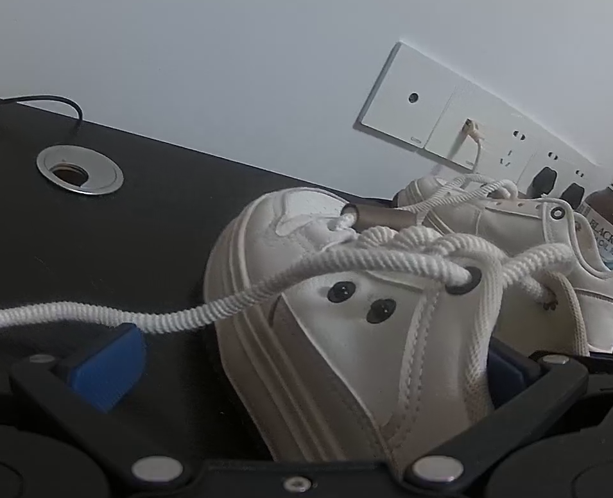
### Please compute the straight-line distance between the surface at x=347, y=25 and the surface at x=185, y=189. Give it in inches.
8.1

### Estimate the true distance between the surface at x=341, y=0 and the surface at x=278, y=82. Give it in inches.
3.6

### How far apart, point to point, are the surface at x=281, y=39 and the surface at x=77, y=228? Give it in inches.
9.6

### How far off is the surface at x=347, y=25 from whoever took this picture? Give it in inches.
15.4

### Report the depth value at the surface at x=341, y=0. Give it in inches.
14.8

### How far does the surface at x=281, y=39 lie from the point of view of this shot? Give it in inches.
14.9

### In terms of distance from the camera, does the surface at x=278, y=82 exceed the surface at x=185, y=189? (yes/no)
Yes

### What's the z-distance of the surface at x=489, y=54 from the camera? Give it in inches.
18.0

